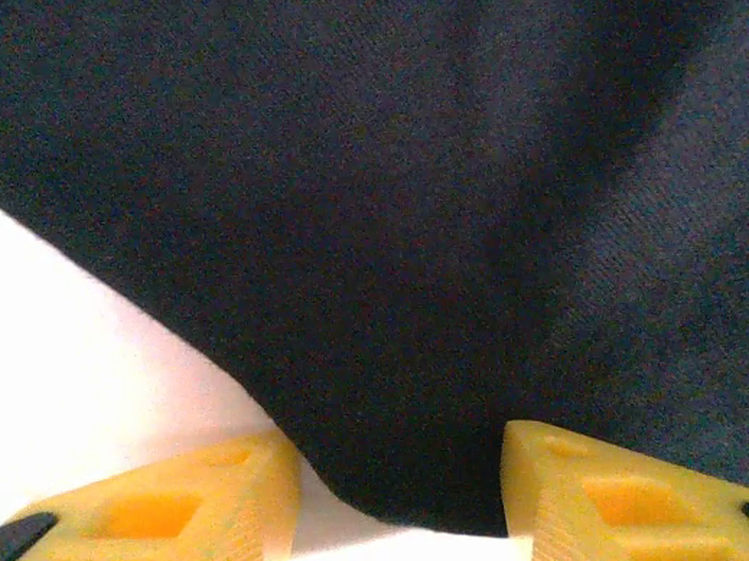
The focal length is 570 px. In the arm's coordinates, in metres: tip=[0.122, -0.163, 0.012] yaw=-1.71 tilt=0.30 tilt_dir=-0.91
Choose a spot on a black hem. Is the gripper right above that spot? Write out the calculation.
Black hem: at (403, 470)
Spot straight below the gripper: (398, 449)
Error right in the picture ~ 0.000 m
Error up in the picture ~ -0.003 m
Picture right, in the arm's axes = (cos(yaw), sin(yaw)) = (cos(-1.71), sin(-1.71)) = (-0.139, -0.990)
Picture up, in the arm's axes = (-sin(yaw), cos(yaw)) = (0.990, -0.139)
Move = error right * picture right + error up * picture up = 0.000 * (-0.139, -0.990) + (-0.003) * (0.990, -0.139) = (-0.003, 0.000) m
Goal = tip + move = (0.122, -0.163) + (-0.003, 0.000) = (0.119, -0.163) m
Length of the move = sqrt((-0.003)**2 + 0.000**2) = 0.003 m
Lined up (within 0.02 m)? 0.003 < 0.02, so yes
